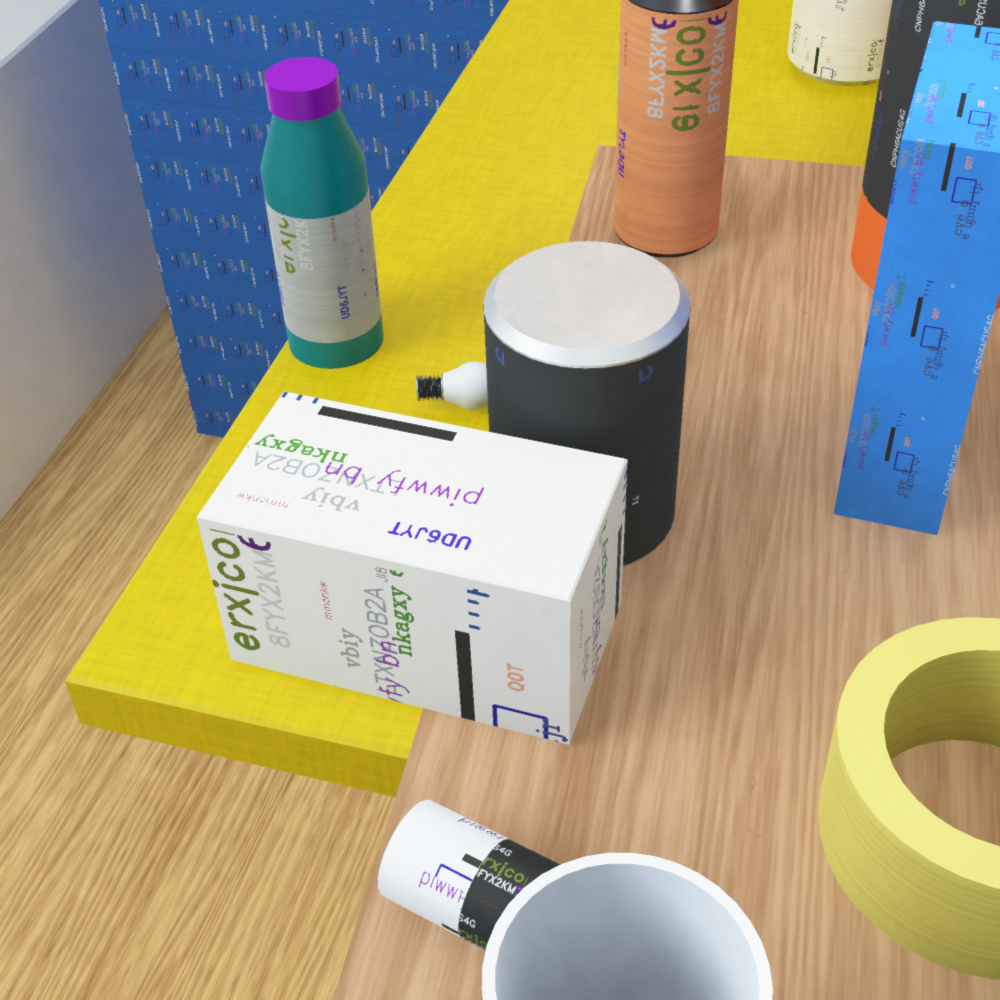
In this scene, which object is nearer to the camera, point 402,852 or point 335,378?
point 402,852

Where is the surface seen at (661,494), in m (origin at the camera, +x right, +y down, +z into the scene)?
(0.062, -0.002, 0.548)

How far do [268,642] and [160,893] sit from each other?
102.2cm

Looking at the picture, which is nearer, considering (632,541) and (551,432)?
(551,432)

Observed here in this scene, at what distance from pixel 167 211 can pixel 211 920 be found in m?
0.82

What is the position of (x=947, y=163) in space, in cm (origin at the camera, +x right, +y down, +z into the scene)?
(14.5, -10.9, 46.7)

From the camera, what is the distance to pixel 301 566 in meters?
0.48

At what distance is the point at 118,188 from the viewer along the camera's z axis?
78.10 inches

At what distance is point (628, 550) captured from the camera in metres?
0.56

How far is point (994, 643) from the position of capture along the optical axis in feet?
1.54

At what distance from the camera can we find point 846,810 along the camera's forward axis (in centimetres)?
44.2

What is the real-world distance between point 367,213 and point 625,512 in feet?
0.61

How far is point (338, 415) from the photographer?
52.1 cm

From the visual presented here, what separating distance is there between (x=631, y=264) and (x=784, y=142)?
1.042 ft

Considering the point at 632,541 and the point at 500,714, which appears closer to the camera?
the point at 500,714

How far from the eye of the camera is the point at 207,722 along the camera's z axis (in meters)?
0.53

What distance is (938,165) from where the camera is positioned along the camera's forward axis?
46.9 centimetres

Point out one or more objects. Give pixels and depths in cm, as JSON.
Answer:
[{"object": "can", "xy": [594, 367], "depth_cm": 48.9}]
